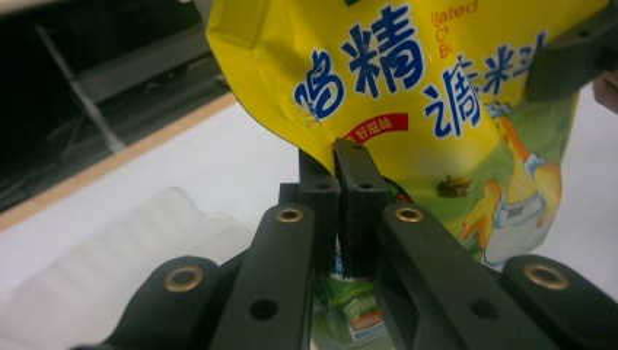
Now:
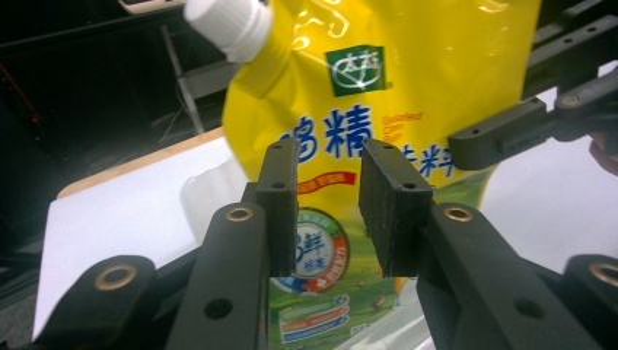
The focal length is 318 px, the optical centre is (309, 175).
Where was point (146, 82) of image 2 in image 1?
[30, 89]
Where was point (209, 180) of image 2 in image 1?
[37, 285]
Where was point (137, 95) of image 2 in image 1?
[21, 106]
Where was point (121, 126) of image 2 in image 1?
[8, 144]
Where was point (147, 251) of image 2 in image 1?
out of view
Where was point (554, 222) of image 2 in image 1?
hidden
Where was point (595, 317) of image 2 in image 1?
on the gripper
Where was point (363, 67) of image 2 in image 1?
moved
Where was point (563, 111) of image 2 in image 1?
moved
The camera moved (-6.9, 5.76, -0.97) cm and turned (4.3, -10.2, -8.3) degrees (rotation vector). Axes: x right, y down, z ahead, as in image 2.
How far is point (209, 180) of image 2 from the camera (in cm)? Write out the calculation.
Match in image 1: (37, 285)
Lens distortion: small
Corrected for the turn = (37, 285) rotated by (-4.3, 10.2, 8.3) degrees = (105, 264)
Disparity in x = 105 - 209 = -104 px
Pixels from centre = 105 - 309 = -204 px
Depth = (focal length · move right - pixels from centre · move ahead) / disparity = (318 · (-6.9) - (-204) · (-0.97)) / (-104) = (-2194.2 - 197.88) / (-104) = -2392.08 / (-104) = 23.0 cm
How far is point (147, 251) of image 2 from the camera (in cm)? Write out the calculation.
Match in image 1: out of view, so can't triangulate
Estimated depth ≈ 29.1 cm
